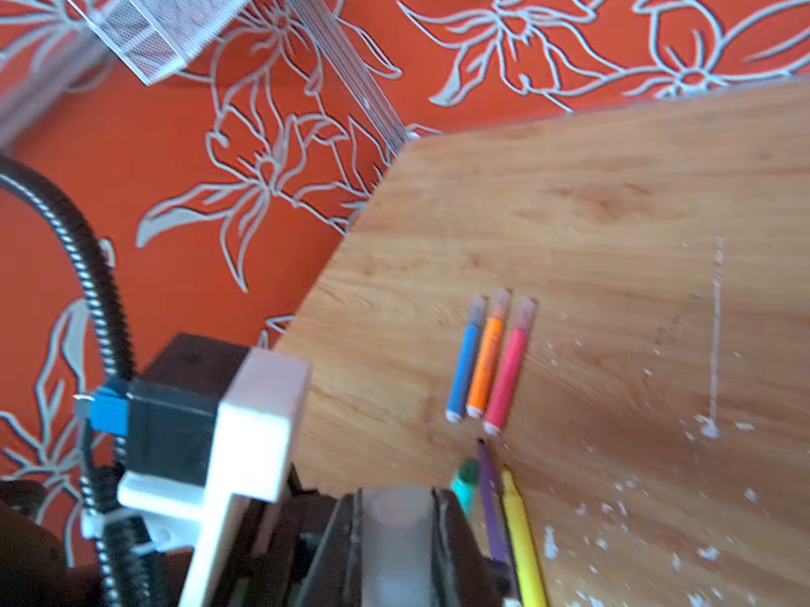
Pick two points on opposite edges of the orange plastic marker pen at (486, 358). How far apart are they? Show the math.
True span ≈ 13.8 cm
Opposite edges: (473, 417), (503, 288)
Apparent span = √((503 - 473)² + (417 - 288)²) = 132 px
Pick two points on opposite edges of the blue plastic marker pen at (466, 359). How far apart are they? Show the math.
True span ≈ 13.6 cm
Opposite edges: (453, 421), (480, 295)
Apparent span = √((480 - 453)² + (421 - 295)²) = 129 px
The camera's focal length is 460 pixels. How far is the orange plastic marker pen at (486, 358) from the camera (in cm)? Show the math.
Distance = focal length · true span / apparent span = 460 · 13.8 / 132 = 48.1 cm
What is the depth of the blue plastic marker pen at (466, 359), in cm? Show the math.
Distance = focal length · true span / apparent span = 460 · 13.6 / 129 = 48.5 cm
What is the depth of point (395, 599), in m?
0.072
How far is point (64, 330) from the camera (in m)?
0.569
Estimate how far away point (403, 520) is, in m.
0.082
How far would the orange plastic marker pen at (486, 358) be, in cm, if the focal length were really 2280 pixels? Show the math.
Distance = focal length · true span / apparent span = 2280 · 13.8 / 132 = 238.4 cm
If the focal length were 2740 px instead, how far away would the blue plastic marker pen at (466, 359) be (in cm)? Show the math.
Distance = focal length · true span / apparent span = 2740 · 13.6 / 129 = 288.9 cm
